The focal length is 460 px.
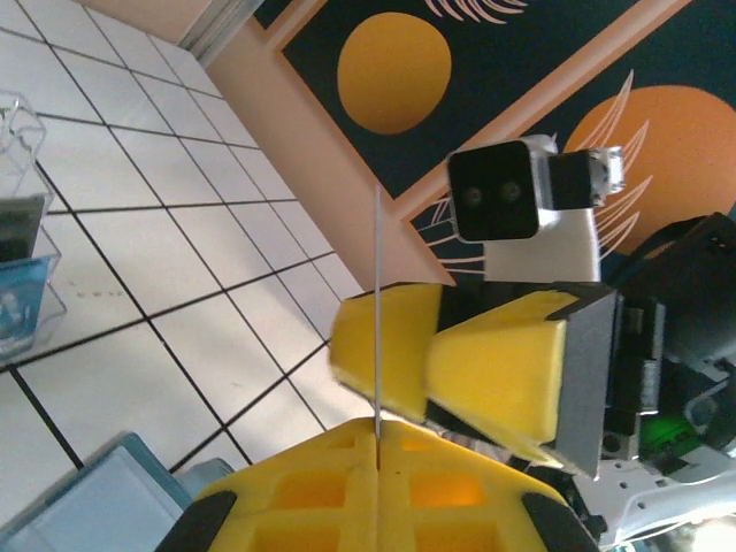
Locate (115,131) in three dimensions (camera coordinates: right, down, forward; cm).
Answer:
(-24.6, -14.5, 44.4)

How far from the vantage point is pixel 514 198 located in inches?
7.35

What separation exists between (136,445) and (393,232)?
52.5 cm

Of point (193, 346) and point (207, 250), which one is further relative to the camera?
point (207, 250)

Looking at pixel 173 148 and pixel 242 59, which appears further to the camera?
pixel 242 59

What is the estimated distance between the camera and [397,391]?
0.157 meters

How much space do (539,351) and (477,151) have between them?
0.103 m

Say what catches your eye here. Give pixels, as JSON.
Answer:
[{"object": "card", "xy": [377, 299]}]

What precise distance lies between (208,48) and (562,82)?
1.843ft

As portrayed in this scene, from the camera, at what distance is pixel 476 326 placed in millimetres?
127

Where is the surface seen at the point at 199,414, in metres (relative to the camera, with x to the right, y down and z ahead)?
(-0.119, 0.098, 0.325)

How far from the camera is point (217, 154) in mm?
588

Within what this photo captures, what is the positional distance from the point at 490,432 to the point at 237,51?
2.624 feet

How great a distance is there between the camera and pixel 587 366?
13.1cm

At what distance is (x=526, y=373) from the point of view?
0.388ft

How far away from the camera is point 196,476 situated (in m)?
0.291

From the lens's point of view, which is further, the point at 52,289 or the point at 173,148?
the point at 173,148

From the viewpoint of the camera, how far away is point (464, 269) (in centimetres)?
71.2
